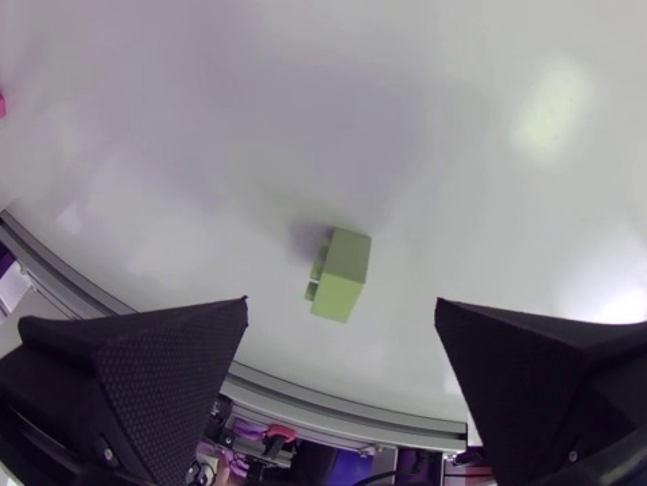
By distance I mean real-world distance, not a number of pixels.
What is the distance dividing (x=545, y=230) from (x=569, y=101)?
0.07 m

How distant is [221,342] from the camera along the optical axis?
0.09 meters

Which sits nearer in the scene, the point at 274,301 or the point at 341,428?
the point at 274,301

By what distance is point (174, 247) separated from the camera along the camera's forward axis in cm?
19.0

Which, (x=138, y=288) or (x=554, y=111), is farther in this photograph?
(x=138, y=288)

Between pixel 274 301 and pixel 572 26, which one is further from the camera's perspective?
pixel 274 301

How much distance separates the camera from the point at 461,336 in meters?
0.08

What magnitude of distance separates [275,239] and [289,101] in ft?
0.25

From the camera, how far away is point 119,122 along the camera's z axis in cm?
13.6

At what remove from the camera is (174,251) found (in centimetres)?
19.2

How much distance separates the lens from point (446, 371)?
22.1cm

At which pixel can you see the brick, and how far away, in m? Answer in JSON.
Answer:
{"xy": [340, 274], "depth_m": 0.127}

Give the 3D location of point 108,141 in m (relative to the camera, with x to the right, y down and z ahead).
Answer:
(-0.133, -0.059, 0.146)

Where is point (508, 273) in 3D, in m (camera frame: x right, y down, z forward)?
(0.101, 0.018, 0.146)

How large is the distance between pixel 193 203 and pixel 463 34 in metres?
0.15

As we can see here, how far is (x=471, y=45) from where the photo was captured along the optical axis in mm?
84

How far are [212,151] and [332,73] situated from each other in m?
0.07

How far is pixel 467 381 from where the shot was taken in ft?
0.26
